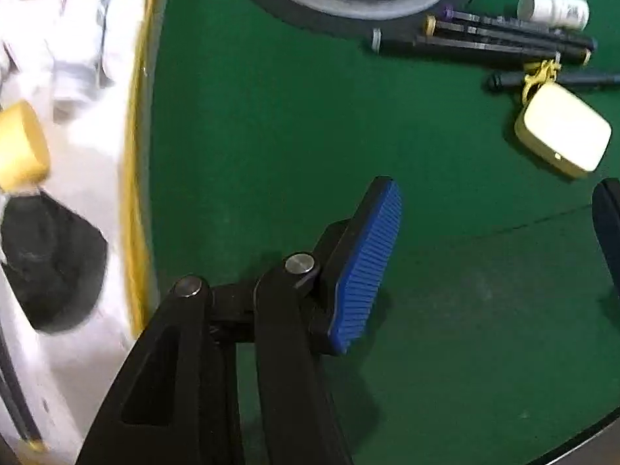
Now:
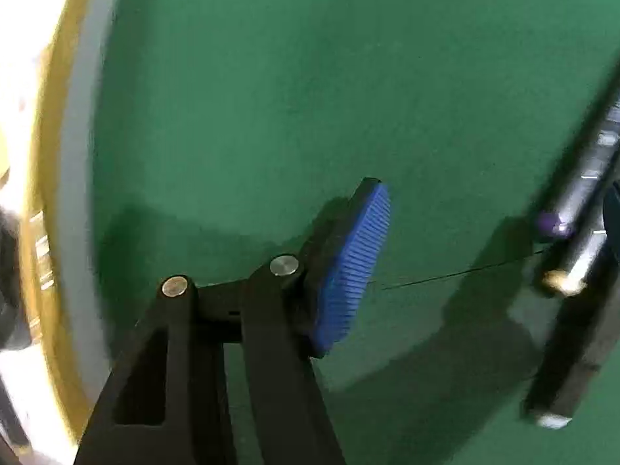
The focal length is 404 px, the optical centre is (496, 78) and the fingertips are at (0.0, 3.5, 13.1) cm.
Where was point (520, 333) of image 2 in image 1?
[486, 311]
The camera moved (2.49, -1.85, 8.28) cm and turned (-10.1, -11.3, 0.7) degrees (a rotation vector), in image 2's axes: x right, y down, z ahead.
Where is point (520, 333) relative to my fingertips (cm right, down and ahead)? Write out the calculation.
Same point in image 1: (486, 311)
Lens distortion: too large to triangulate
Depth by eye ≈ 13.3 cm
Right of the camera ≈ 1.0 cm
Down from the camera ≈ 9.8 cm
From the fingertips = (right, down, depth) - fingertips = (1.0, 9.8, 13.3) - (0.0, 3.5, 13.1) = (1.0, 6.3, 0.2) cm
Between the fingers? no
